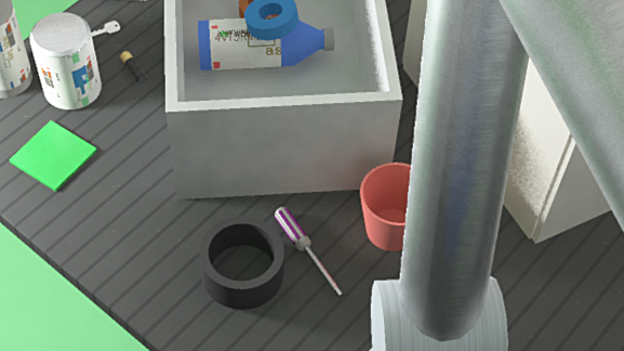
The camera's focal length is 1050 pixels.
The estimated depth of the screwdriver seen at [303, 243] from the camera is four feet.
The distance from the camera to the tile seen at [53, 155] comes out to four feet.
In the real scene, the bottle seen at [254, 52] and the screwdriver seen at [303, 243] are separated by one foot, point to point.
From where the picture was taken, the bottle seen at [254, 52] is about four feet away.
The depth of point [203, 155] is four feet.
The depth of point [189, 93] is five feet.
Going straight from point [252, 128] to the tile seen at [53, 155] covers one foot.
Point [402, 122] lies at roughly four feet from the camera.
